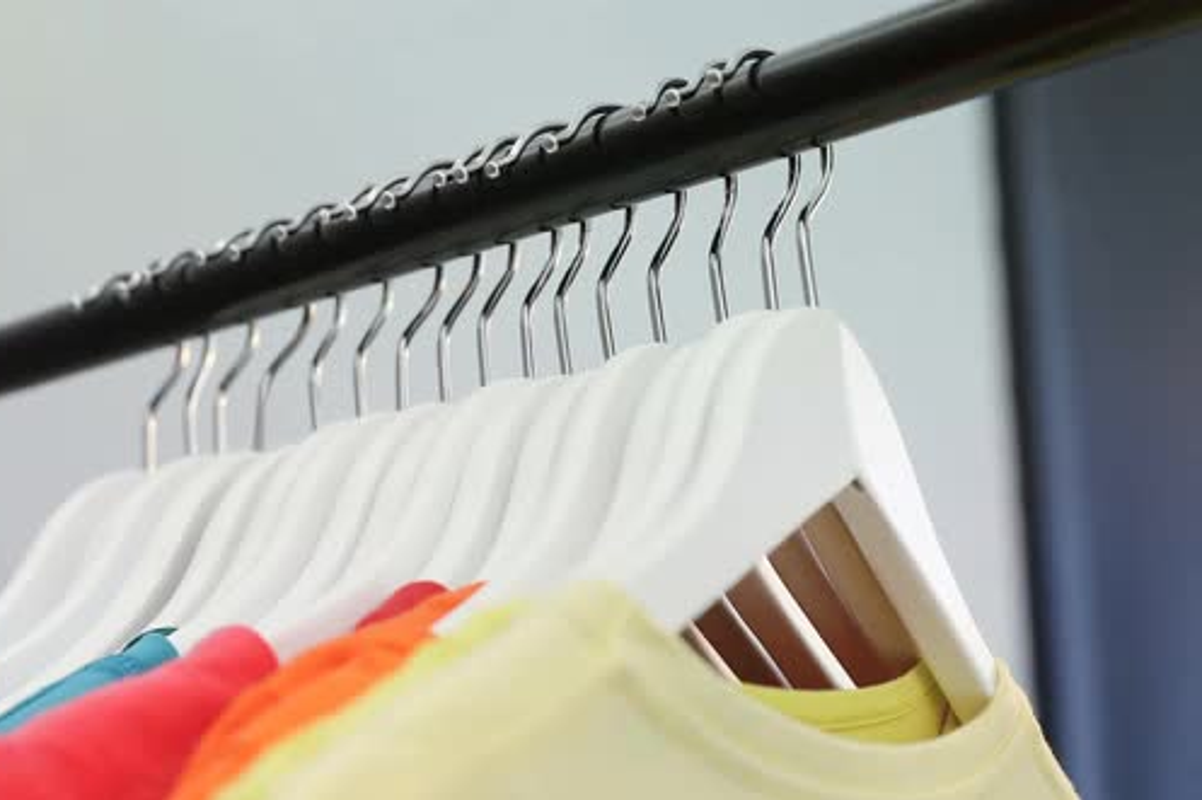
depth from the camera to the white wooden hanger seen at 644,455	85 cm
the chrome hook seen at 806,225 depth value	94 cm
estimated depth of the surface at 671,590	77 cm
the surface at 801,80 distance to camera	87 cm
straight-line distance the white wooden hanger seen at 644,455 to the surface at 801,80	14 cm
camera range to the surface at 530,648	70 cm
